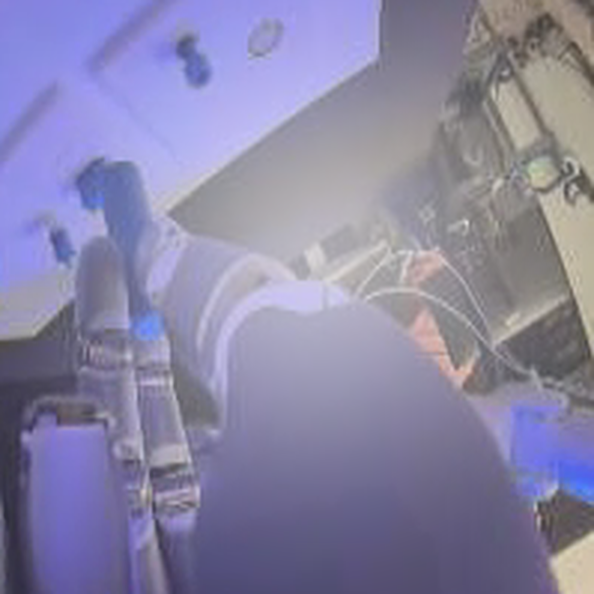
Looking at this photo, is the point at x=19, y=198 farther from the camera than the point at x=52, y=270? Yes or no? No.
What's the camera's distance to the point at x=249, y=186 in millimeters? 395 mm.
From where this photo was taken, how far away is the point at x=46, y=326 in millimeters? 361 mm.
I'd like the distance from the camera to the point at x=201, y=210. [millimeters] 376 mm.
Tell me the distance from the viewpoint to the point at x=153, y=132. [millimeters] 236 mm.
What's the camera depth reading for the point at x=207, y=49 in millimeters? 204 mm.
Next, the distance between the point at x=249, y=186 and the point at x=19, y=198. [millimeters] 228 mm.
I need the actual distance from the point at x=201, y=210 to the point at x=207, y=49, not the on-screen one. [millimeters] 183 mm.
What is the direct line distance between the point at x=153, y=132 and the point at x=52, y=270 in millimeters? 135 mm.
